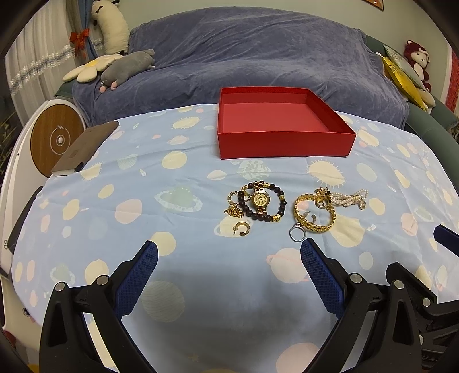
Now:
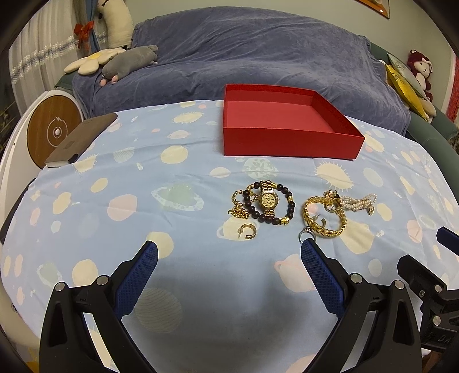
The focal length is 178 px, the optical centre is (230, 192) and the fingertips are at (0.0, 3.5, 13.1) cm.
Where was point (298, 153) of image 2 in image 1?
[291, 153]
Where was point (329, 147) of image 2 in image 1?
[322, 145]
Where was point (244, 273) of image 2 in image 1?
[239, 266]
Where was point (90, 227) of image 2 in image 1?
[99, 230]
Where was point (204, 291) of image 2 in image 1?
[204, 283]
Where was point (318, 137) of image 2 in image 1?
[310, 137]
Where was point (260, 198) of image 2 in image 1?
[253, 198]
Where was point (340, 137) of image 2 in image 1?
[332, 135]
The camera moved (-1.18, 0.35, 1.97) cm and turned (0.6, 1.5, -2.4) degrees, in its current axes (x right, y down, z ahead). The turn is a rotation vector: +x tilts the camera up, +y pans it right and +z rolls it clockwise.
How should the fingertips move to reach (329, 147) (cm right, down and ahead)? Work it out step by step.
In image 1: (322, 145)
Lens distortion: too large to triangulate
Depth by eye ≈ 24.5 cm
Right of the camera ≈ 15.8 cm
Down from the camera ≈ -7.3 cm
Offset = (right, down, depth) − fingertips = (15.8, -7.3, 24.5) − (0.0, 3.5, 13.1) = (15.8, -10.8, 11.4) cm
Would the fingertips close on that exact spot? no
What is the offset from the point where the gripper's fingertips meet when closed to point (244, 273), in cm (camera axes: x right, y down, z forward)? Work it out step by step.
In image 1: (239, 266)
Lens distortion: small
With the camera's turn undone = (239, 266) rotated by (-0.6, -1.5, 2.4) degrees = (231, 268)
Parallax in x = 231 − 244 = -13 px
Pixels from centre = 231 − 230 = 1 px
Depth = (focal length × move right − pixels from centre × move ahead) / parallax = (178 × (-1.18) − 1 × 1.97) / (-13) = (-210.04 − 1.97) / (-13) = -212.01 / (-13) = 16.3 cm
Right of the camera ≈ 1.4 cm
Down from the camera ≈ 7.9 cm
Offset = (right, down, depth) − fingertips = (1.4, 7.9, 16.3) − (0.0, 3.5, 13.1) = (1.4, 4.4, 3.2) cm
Would the fingertips close on that exact spot? no
